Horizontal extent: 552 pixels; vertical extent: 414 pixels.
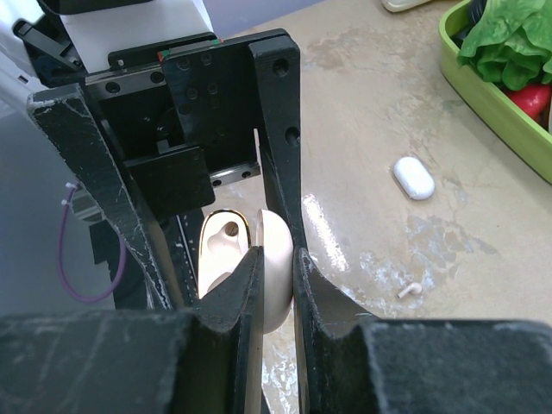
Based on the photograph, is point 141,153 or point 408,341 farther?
point 141,153

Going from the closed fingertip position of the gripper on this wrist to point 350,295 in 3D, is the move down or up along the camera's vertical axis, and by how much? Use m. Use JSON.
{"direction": "down", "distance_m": 0.087}

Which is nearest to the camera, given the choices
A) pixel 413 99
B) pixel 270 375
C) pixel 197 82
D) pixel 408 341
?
pixel 408 341

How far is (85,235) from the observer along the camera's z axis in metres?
0.504

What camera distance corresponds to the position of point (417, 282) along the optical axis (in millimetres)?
426

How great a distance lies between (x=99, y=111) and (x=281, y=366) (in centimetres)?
34.8

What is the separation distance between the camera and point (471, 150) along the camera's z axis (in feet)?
1.627

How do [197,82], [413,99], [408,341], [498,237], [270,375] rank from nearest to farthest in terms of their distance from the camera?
[408,341], [197,82], [270,375], [498,237], [413,99]

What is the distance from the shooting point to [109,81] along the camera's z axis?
0.488 ft

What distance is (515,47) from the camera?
0.383 m

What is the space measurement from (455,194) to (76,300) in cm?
54.6

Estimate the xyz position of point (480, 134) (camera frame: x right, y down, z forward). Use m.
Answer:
(0.298, -0.118, 0.506)

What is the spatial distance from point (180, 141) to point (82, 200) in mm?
427

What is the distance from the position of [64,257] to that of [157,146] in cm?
41.4

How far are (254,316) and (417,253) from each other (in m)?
0.406

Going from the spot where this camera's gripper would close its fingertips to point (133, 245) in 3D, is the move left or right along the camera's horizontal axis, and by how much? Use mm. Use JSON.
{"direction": "left", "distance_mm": 68}

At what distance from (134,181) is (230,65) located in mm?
73

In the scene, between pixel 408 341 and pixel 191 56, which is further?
pixel 191 56

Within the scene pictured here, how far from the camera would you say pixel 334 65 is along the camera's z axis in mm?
601

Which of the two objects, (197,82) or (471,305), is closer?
(197,82)

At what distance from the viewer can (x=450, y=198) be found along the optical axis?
1.536 ft

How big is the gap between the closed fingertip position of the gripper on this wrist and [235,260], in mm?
21

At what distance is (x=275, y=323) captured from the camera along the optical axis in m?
0.135

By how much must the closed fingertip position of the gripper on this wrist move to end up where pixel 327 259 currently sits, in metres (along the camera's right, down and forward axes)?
(0.061, 0.045, 0.303)

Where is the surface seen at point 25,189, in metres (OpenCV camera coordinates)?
(-0.427, -0.038, 0.556)

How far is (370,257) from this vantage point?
44.6 cm

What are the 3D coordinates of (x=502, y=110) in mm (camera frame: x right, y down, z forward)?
(294, -136, 450)
